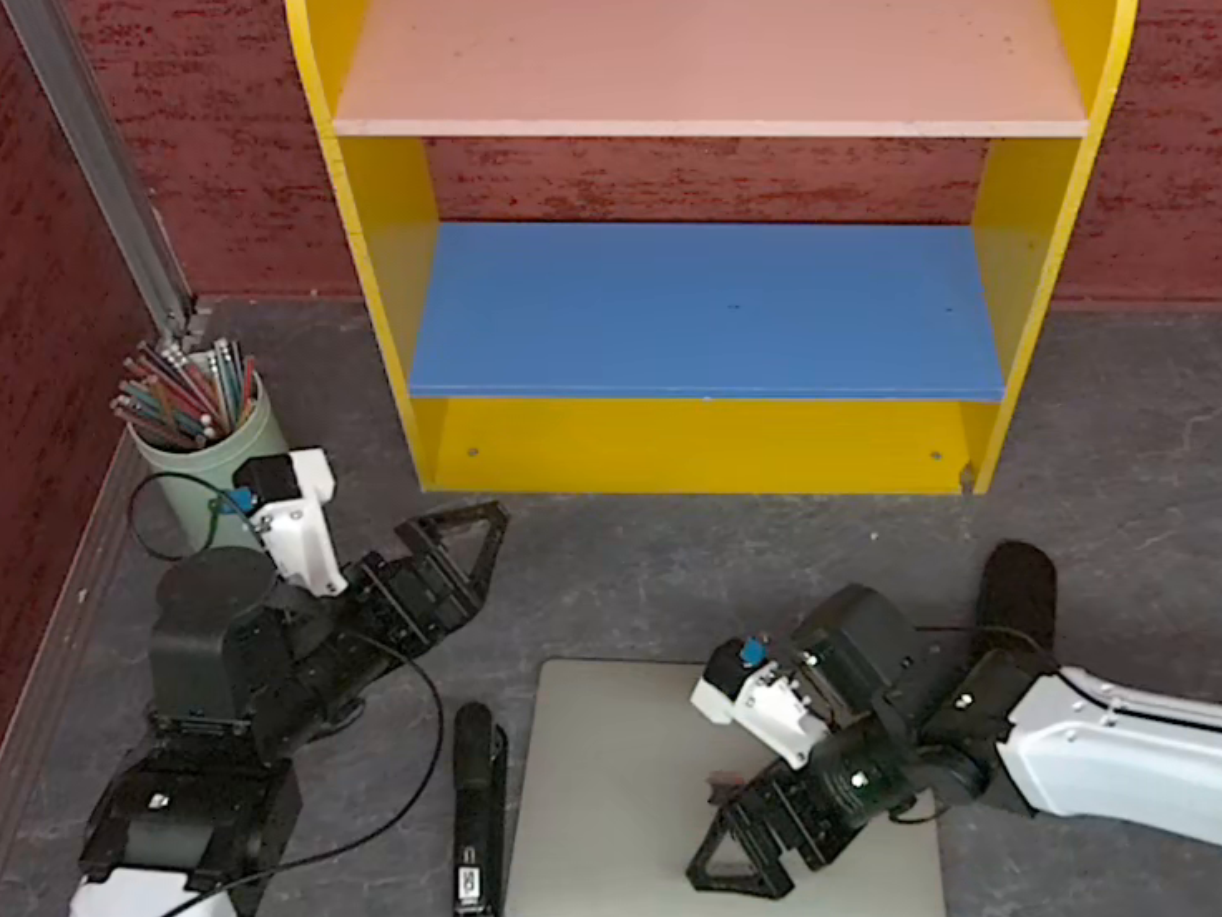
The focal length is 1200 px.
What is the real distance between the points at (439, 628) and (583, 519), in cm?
39.2
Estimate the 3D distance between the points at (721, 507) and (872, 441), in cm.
15.5
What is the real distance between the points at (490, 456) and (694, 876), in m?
0.454
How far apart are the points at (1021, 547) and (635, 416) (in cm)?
36.8
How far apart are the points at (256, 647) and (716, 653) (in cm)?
31.5
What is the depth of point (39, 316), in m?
1.031
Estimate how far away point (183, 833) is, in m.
0.554
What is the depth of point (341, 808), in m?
0.900
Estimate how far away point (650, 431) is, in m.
1.123
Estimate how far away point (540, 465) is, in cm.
108.8
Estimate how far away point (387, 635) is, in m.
0.685
